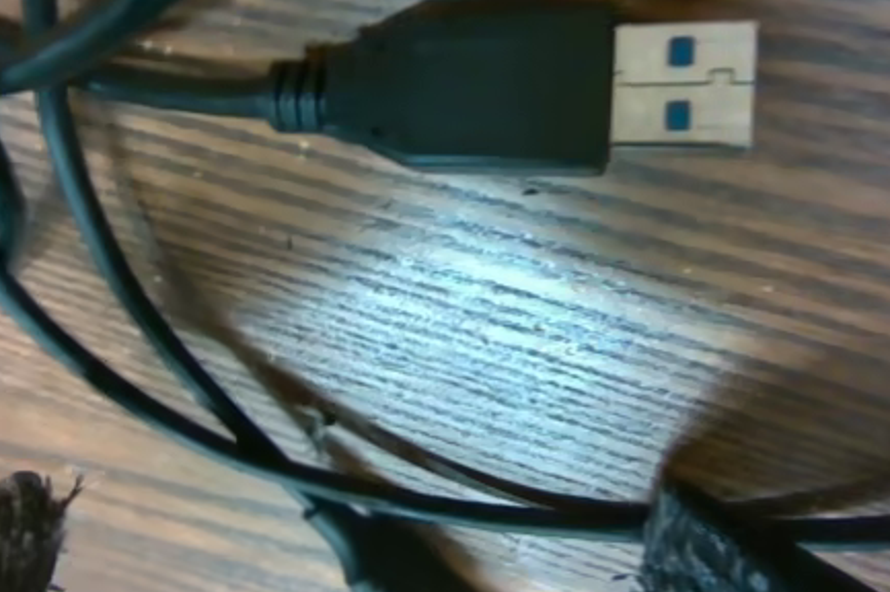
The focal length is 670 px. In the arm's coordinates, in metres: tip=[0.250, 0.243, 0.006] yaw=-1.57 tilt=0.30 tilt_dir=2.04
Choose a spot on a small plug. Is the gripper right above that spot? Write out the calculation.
Small plug: at (399, 578)
Going straight down, the gripper lands at: (387, 434)
Gap right in the image ≈ 0.004 m
Gap up in the image ≈ -0.026 m
Image right, in the arm's axes = (cos(yaw), sin(yaw)) = (cos(-1.57), sin(-1.57)) = (0.001, -1.000)
Image up, in the arm's axes = (-sin(yaw), cos(yaw)) = (1.000, 0.001)
Move = gap right × image right + gap up × image up = 0.004 × (0.001, -1.000) + (-0.026) × (1.000, 0.001) = (-0.026, -0.004) m
New position = tip + move = (0.250, 0.243) + (-0.026, -0.004) = (0.224, 0.239) m
Length of the move = √((-0.026)² + (-0.004)²) = 0.026 m
Lined up (within 0.02 m)? 0.026 ≥ 0.02, so no
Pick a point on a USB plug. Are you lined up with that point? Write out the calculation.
USB plug: at (535, 85)
Going straight down, the gripper lands at: (387, 434)
Gap right in the image ≈ 0.015 m
Gap up in the image ≈ 0.061 m
Image right, in the arm's axes = (cos(yaw), sin(yaw)) = (cos(-1.57), sin(-1.57)) = (0.001, -1.000)
Image up, in the arm's axes = (-sin(yaw), cos(yaw)) = (1.000, 0.001)
Move = gap right × image right + gap up × image up = 0.015 × (0.001, -1.000) + 0.061 × (1.000, 0.001) = (0.061, -0.015) m
New position = tip + move = (0.250, 0.243) + (0.061, -0.015) = (0.311, 0.228) m
Length of the move = √(0.061² + (-0.015)²) = 0.063 m
Lined up (within 0.02 m)? 0.063 ≥ 0.02, so no
